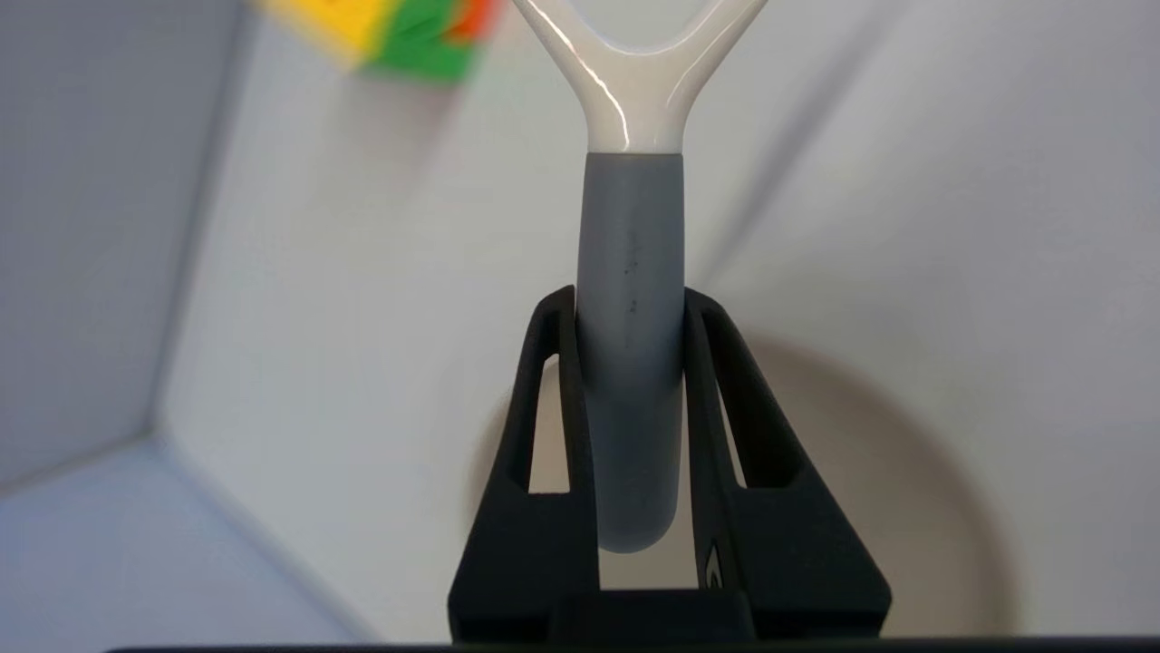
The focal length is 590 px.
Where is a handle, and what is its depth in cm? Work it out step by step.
Pixel: (629, 363)
Edges: (639, 49), (639, 550)
Apparent size = 550 − 49 = 501 px
Real size ≈ 9.6 cm
Depth = focal length × real size ÷ apparent size = 590 × 9.6 ÷ 501 = 11.3 cm
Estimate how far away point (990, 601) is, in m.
0.219
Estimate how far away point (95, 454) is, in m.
0.369
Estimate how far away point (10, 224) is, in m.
0.261
